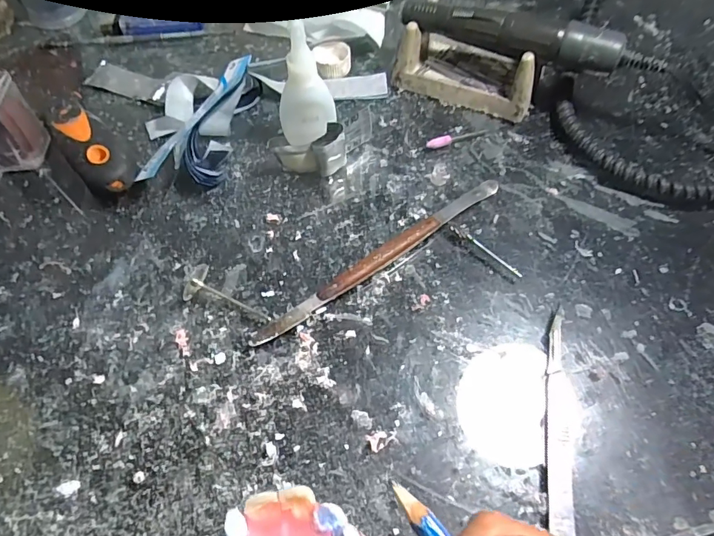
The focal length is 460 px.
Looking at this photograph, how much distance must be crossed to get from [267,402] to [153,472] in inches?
2.28

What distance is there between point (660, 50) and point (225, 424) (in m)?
0.413

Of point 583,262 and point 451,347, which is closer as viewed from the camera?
point 451,347

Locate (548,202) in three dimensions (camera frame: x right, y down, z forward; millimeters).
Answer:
(120, -41, 285)

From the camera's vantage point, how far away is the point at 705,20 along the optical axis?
0.380m

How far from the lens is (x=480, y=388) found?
0.734 feet

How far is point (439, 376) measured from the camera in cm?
22.7

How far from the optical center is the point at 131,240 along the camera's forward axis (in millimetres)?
272

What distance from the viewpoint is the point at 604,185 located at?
0.955 ft

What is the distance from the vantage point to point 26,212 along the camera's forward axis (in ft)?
0.932

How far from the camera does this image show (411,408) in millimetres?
219

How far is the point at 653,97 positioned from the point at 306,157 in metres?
0.260

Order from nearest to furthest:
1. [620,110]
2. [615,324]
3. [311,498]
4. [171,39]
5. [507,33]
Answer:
[311,498] < [615,324] < [507,33] < [620,110] < [171,39]

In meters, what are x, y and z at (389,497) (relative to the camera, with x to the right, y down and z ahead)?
(0.014, 0.101, 0.201)

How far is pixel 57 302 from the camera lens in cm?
25.1

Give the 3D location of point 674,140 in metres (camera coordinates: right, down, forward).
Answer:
(0.217, -0.087, 0.311)

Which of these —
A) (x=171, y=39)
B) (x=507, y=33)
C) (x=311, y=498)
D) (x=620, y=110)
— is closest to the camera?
(x=311, y=498)

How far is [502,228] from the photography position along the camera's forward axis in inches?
10.83

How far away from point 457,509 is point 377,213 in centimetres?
16.4

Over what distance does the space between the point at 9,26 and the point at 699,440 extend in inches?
21.88

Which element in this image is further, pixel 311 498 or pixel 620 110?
pixel 620 110

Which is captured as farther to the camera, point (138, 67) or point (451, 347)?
point (138, 67)

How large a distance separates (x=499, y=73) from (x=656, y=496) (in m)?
0.278
